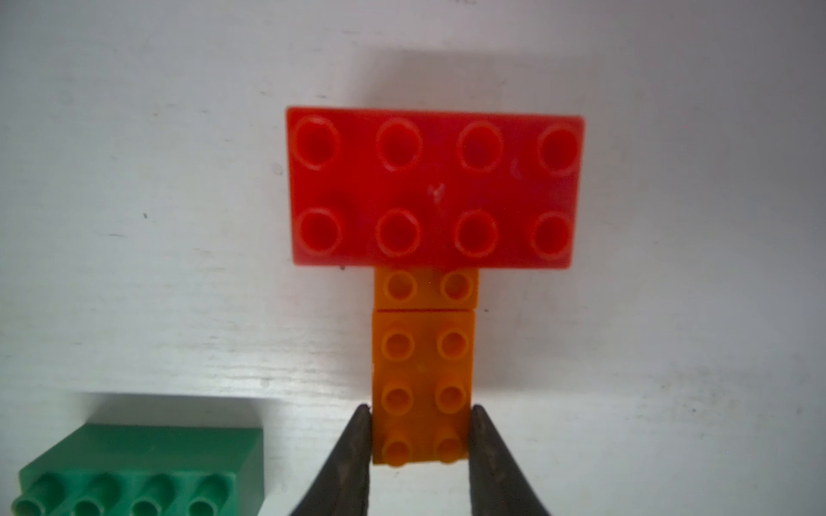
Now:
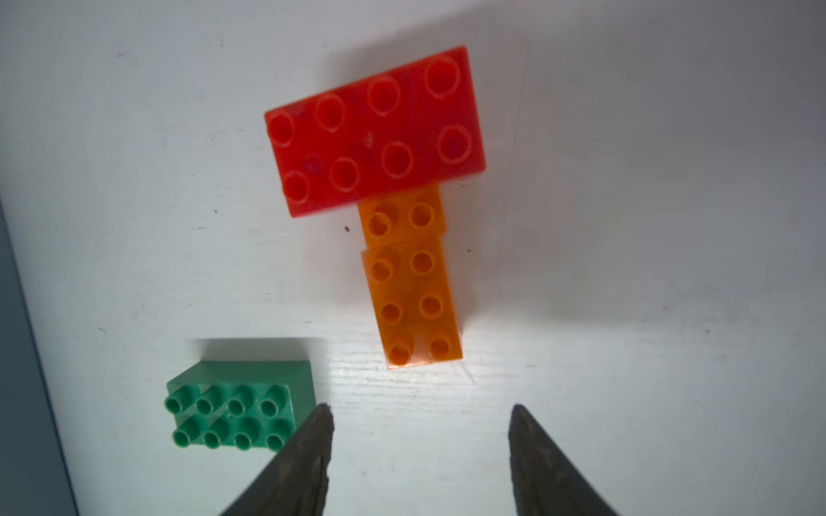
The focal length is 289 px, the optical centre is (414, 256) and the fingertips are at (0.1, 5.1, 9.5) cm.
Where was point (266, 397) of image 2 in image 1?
[198, 493]
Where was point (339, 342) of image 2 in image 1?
[308, 406]
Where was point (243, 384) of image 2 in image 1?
[162, 472]
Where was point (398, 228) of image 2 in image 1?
[425, 294]
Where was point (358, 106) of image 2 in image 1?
[438, 148]
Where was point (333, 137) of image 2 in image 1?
[391, 177]
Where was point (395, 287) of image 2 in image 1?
[412, 368]
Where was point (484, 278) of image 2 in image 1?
[497, 342]
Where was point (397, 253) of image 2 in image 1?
[422, 326]
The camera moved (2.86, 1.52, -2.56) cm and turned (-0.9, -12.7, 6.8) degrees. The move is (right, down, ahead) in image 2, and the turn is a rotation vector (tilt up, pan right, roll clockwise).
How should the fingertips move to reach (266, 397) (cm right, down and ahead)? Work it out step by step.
In image 1: (198, 493)
Lens distortion: small
Corrected for the turn = (198, 493) rotated by (0.9, 12.7, -6.8) degrees = (311, 477)
Shift in y = 477 − 397 = 80 px
Pixels from centre = 477 − 256 = 221 px
Depth = (focal length × move down − pixels from centre × move ahead) / shift = (289 × 1.52 − 221 × (-2.56)) / 80 = (439.28 − (-565.76)) / 80 = 1005.04 / 80 = 12.6 cm
Right of the camera ≈ -6.5 cm
Down from the camera ≈ 5.7 cm
From the fingertips = (right, down, depth) − fingertips = (-6.5, 5.7, 12.6) − (0.1, 5.1, 9.5) = (-6.6, 0.6, 3.1) cm
Between the fingers? no
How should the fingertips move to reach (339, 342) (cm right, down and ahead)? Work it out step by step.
In image 1: (308, 406)
Lens distortion: small
Corrected for the turn = (308, 406) rotated by (0.9, 12.7, -6.8) degrees = (394, 401)
Shift in y = 401 − 342 = 59 px
Pixels from centre = 401 − 256 = 145 px
Depth = (focal length × move down − pixels from centre × move ahead) / shift = (289 × 1.52 − 145 × (-2.56)) / 59 = (439.28 − (-371.2)) / 59 = 810.48 / 59 = 13.7 cm
Right of the camera ≈ -3.6 cm
Down from the camera ≈ 3.8 cm
From the fingertips = (right, down, depth) − fingertips = (-3.6, 3.8, 13.7) − (0.1, 5.1, 9.5) = (-3.7, -1.3, 4.2) cm
Between the fingers? no
